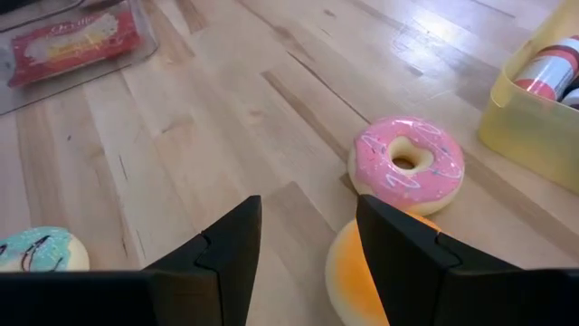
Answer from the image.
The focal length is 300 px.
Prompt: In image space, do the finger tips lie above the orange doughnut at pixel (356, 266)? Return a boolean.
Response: true

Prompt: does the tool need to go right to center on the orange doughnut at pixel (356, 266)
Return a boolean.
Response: true

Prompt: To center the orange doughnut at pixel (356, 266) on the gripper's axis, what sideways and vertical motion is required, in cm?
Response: right 3.1; down 6.7

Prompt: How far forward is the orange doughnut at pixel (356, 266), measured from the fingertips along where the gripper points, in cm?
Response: 4.9

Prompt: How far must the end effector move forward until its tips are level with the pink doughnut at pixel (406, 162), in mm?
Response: 124

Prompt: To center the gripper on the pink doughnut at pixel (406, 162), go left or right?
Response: right

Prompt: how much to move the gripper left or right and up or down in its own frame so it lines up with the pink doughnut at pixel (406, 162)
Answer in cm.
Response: right 8.4; down 2.8

